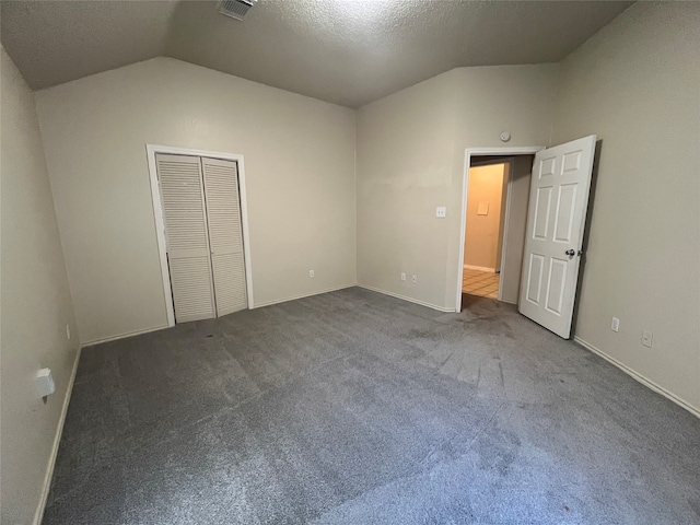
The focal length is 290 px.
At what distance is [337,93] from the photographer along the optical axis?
156 inches

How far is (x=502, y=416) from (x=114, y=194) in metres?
3.86

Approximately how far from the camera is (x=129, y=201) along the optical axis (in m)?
2.94

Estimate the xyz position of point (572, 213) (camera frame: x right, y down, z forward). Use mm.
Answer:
(2158, -472, 2791)

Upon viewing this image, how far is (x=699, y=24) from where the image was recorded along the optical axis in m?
1.86

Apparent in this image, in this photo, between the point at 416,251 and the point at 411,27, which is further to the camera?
the point at 416,251

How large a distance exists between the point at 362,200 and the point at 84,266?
3581 millimetres

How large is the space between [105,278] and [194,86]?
2.24 m

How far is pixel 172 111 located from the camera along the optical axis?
308cm

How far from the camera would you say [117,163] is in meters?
2.84

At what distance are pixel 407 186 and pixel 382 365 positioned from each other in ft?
8.39

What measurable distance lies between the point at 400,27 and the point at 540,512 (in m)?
3.39

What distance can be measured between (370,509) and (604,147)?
11.0 feet

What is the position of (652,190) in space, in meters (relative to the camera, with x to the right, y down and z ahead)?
(2.30, -0.54, 2.19)

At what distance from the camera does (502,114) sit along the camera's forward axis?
3312 mm

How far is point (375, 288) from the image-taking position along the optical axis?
4793 millimetres

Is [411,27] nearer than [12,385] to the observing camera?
No

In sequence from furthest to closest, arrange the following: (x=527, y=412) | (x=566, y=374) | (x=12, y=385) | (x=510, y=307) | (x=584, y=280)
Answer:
(x=510, y=307) → (x=584, y=280) → (x=566, y=374) → (x=527, y=412) → (x=12, y=385)

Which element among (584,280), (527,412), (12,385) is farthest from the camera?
(584,280)

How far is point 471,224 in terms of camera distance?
6531 mm

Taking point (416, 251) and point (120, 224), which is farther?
point (416, 251)

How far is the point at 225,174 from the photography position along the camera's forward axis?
3531 mm

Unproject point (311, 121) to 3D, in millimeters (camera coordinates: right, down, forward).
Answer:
(-565, -2044, 4188)
